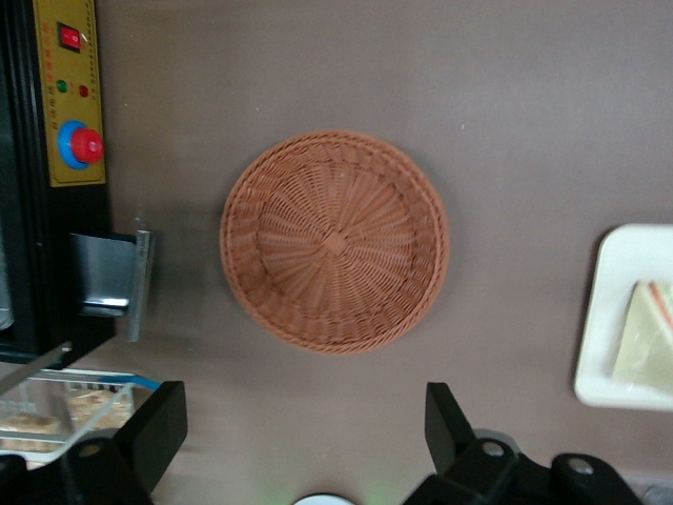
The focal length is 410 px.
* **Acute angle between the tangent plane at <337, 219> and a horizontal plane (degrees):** 2
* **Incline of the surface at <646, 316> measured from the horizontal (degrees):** 1
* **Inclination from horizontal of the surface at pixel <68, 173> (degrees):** 87
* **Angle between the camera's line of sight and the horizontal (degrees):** 74
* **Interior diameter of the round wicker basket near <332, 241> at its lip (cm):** 27.4
